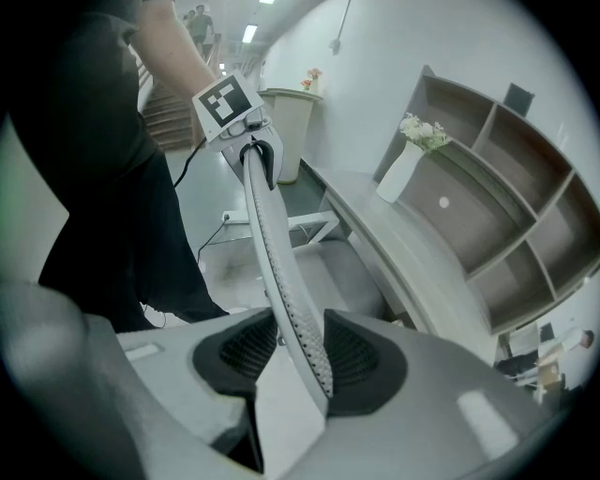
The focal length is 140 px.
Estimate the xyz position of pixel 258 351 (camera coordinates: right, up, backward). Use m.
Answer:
(-0.030, -0.078, -0.082)

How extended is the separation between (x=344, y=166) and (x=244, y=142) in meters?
1.028

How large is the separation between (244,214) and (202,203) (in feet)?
1.394

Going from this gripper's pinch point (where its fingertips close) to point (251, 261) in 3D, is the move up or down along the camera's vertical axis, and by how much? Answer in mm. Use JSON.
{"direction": "down", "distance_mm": 102}

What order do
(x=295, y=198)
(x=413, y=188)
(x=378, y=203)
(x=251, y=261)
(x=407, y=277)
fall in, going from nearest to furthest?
(x=407, y=277), (x=378, y=203), (x=413, y=188), (x=251, y=261), (x=295, y=198)

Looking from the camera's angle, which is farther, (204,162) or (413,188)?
(204,162)

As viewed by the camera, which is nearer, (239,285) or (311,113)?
(239,285)

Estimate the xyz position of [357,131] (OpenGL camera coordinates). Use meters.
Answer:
(0.399, 0.763, -0.814)

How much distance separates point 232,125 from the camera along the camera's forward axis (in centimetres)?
15.9

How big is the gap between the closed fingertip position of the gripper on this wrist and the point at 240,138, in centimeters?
24.5

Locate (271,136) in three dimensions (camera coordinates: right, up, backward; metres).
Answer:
(-0.049, 0.172, -0.201)

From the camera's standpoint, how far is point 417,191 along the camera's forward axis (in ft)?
1.864

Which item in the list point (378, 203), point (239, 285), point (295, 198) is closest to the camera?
point (378, 203)

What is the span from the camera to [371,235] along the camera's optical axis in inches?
14.22

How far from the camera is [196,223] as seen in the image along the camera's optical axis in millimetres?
823

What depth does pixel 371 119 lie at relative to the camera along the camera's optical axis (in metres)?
0.687

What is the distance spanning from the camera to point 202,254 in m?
0.756

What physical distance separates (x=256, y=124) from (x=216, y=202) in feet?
3.322

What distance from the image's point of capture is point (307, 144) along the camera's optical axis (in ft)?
4.678

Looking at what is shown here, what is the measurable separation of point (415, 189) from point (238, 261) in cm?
115.0

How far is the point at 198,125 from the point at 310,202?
78.59 inches

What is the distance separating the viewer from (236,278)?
0.894 metres

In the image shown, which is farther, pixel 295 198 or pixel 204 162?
pixel 204 162

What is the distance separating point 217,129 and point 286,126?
1056 millimetres

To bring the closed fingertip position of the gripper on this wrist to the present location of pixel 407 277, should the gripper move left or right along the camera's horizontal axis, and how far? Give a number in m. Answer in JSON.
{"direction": "right", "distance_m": 0.264}

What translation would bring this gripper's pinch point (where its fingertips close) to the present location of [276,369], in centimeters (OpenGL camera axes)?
(-13.5, -68.7, -52.3)

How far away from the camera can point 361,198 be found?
0.478m
